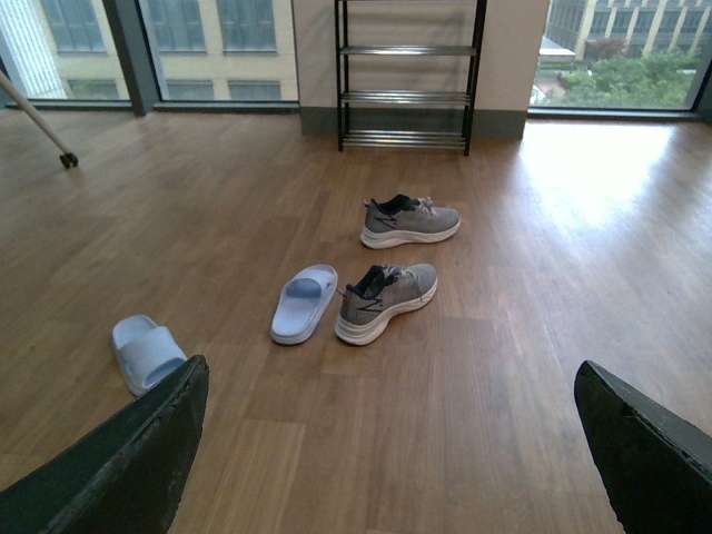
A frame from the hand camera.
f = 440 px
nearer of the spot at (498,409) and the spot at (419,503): the spot at (419,503)
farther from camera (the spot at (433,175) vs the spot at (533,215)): the spot at (433,175)
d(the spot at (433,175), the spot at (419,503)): 47.3 in
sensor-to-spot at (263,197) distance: 56.2 in
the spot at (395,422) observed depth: 27.4 in
